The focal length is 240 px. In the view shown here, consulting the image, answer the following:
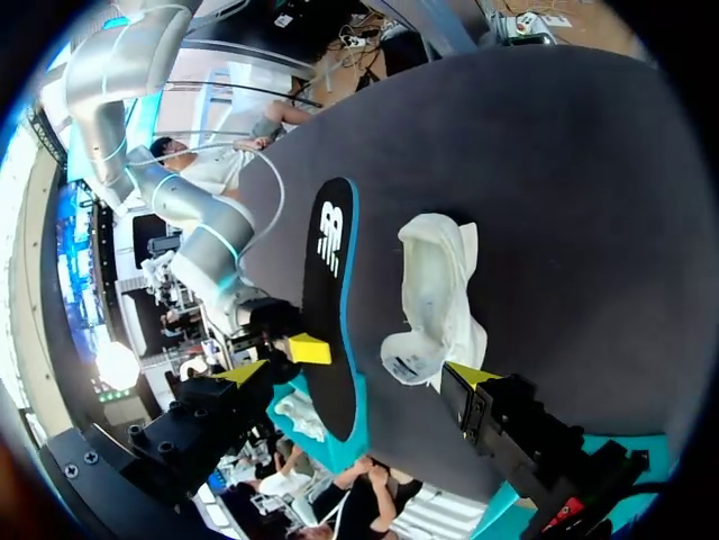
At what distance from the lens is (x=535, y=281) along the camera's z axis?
0.873ft

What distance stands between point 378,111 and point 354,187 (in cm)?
33.1

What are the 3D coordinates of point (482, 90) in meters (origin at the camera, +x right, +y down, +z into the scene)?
(0.194, -0.286, 0.246)

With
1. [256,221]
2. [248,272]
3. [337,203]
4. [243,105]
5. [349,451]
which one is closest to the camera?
[337,203]

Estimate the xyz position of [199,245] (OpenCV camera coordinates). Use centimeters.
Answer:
(-26.9, -5.0, 33.9)

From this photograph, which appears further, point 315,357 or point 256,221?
point 256,221

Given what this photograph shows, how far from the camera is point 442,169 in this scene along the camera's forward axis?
33.2cm

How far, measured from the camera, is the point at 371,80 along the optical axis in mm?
1154

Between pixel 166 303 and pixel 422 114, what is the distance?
4001 millimetres

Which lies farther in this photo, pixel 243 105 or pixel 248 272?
pixel 243 105

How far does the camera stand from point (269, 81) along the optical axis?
50.78 inches

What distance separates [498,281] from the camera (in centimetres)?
30.6

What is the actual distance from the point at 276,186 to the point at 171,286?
3.36m

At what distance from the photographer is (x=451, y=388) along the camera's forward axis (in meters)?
0.08

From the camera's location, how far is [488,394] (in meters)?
0.06

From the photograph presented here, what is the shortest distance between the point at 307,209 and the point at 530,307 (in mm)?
524

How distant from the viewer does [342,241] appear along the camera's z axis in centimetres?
17.9

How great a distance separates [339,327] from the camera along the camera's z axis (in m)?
0.19

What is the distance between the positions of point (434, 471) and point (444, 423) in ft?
0.65

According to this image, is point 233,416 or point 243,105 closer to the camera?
point 233,416

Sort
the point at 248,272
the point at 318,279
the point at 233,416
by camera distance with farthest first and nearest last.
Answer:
the point at 248,272 → the point at 318,279 → the point at 233,416

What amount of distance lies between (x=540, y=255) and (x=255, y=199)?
83.5 cm

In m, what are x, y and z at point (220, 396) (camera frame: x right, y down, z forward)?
(-0.044, 0.039, 0.061)
